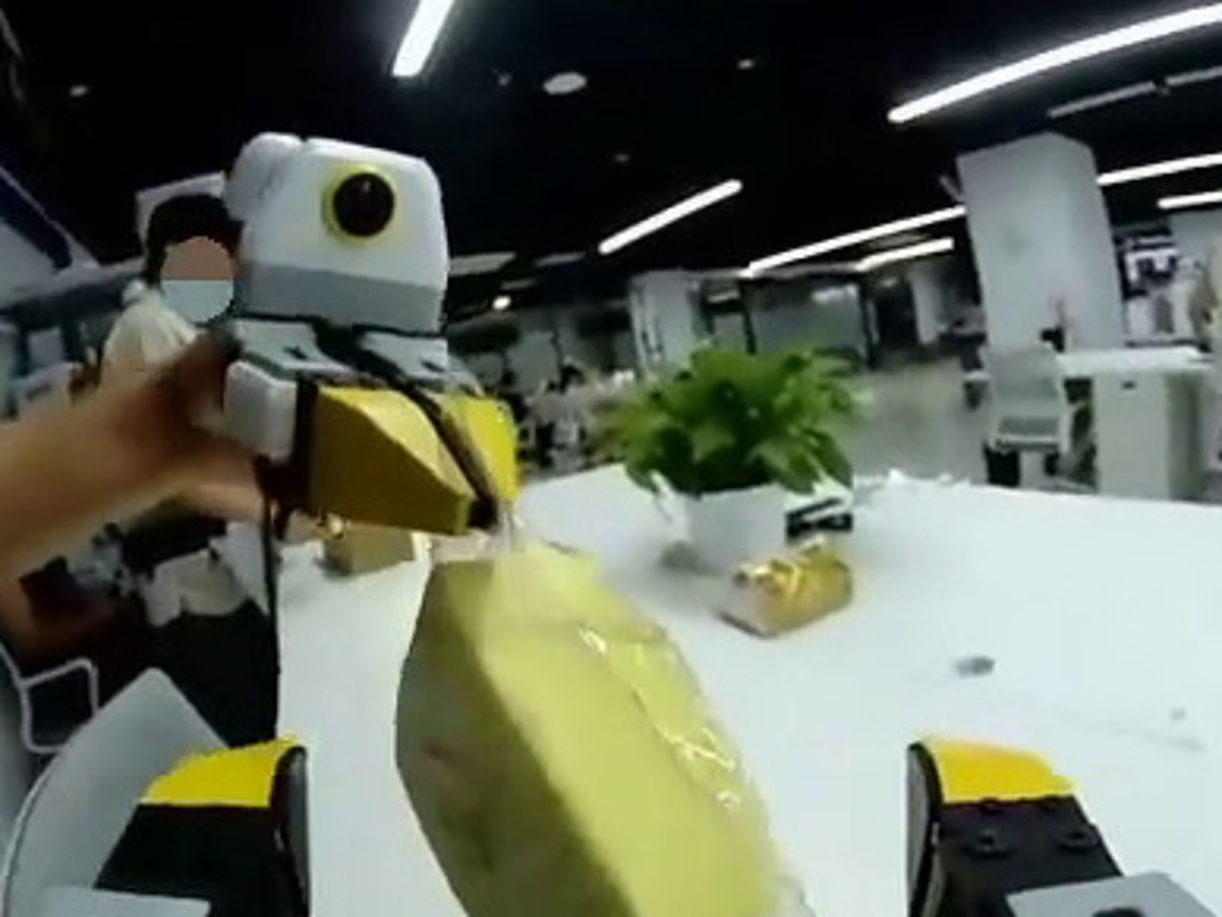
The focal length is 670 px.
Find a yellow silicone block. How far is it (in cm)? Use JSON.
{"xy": [581, 795], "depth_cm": 8.3}
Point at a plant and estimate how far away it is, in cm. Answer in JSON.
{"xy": [735, 423], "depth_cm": 84.2}
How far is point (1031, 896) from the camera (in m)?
0.056
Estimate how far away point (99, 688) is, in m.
1.391
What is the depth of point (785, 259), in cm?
508.4
